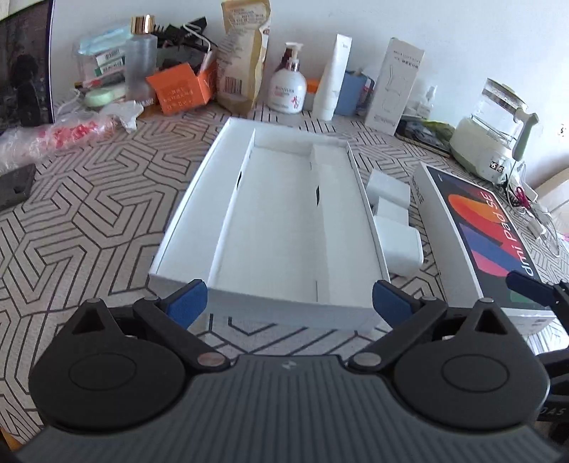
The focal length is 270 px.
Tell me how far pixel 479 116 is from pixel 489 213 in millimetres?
317

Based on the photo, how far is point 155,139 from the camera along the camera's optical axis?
34.5 cm

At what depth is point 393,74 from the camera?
1.513 ft

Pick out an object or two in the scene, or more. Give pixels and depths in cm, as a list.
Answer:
- pump bottle (288, 89): 46.9 cm
- orange carton (179, 91): 37.8 cm
- patterned tabletop (89, 214): 22.0 cm
- white box tray (284, 221): 26.8 cm
- tall white carton (393, 86): 47.7 cm

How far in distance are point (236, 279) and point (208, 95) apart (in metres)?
0.363

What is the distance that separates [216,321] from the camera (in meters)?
0.180

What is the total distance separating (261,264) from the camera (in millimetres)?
223

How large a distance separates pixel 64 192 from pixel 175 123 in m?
0.219

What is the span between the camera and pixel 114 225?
21.9 cm

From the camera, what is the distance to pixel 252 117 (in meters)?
0.457

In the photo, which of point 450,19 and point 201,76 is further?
point 450,19

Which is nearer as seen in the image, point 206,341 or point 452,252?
point 206,341

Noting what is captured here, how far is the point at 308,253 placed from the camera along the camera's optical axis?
0.243 m

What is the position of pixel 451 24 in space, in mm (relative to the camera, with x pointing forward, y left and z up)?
(437, -419, 501)

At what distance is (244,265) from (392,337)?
0.164 meters

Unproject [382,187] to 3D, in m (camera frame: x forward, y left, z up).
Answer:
(0.311, -0.116, 0.039)

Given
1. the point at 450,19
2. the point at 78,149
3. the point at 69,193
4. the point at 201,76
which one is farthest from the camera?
the point at 450,19

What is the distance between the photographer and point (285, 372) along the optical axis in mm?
54
